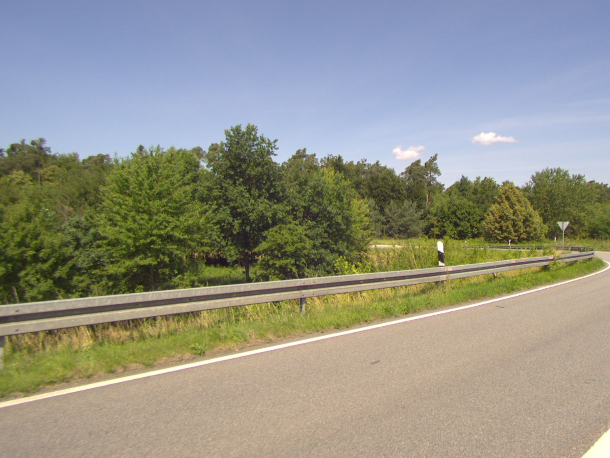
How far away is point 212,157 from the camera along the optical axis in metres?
27.6

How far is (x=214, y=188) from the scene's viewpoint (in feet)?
83.1

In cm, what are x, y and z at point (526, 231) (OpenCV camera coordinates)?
(3045, 29, 5500)

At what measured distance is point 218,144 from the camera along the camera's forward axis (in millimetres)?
27228

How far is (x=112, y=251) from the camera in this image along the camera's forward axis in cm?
2063

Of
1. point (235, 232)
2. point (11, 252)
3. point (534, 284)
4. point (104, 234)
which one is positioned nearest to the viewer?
point (534, 284)

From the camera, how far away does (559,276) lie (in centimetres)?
1345

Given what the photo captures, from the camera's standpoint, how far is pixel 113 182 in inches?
808

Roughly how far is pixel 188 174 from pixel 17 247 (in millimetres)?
11374

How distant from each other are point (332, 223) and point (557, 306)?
22.6 m

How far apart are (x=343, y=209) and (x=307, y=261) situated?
446 centimetres

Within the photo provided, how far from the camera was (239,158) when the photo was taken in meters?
26.6

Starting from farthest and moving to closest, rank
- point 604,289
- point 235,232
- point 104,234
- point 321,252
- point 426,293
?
1. point 321,252
2. point 235,232
3. point 104,234
4. point 604,289
5. point 426,293

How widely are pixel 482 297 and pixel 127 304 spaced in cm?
2326

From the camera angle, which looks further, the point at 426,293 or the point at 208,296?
the point at 208,296

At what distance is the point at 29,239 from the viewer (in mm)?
18270

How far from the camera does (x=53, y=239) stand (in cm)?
1785

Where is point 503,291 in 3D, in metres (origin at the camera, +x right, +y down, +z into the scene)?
(5.07, 1.54, 10.25)

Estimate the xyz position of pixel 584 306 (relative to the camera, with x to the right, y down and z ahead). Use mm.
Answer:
(5739, 1523, 8185)

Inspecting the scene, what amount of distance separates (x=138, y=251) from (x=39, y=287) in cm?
561

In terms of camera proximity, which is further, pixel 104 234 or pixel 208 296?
pixel 208 296

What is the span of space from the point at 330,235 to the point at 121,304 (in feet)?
46.9

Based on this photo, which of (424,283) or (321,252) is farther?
(321,252)
